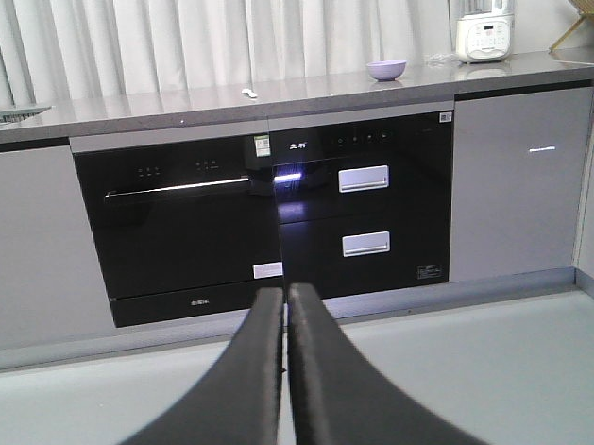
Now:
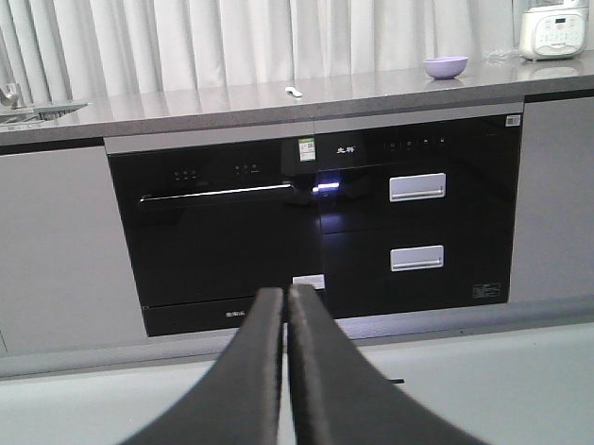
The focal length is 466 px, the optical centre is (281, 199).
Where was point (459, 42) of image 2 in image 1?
[402, 47]
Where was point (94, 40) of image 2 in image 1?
[57, 45]
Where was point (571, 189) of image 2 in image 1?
[499, 177]
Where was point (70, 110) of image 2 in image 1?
[34, 112]
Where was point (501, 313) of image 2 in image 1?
[444, 292]
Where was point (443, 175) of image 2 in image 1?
[386, 167]
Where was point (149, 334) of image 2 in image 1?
[118, 325]
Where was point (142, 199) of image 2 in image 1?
[107, 195]
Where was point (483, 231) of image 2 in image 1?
[424, 217]
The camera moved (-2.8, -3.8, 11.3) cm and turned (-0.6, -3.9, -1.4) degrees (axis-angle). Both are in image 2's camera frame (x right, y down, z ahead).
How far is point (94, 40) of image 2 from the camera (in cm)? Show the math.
In image 1: (57, 45)
Lens distortion: small
With the camera's turn undone = (57, 45) rotated by (0.6, 3.9, 1.4) degrees = (98, 39)
Disparity in x = 98 − 94 = 4 px, too small to triangulate
Depth by eye ≈ 184.9 cm
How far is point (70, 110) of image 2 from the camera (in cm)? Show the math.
In image 1: (34, 112)
Lens distortion: small
With the camera's turn undone = (34, 112) rotated by (0.6, 3.9, 1.4) degrees = (75, 104)
Disparity in y = 104 − 110 = -6 px, too small to triangulate
Depth by eye ≈ 173.8 cm
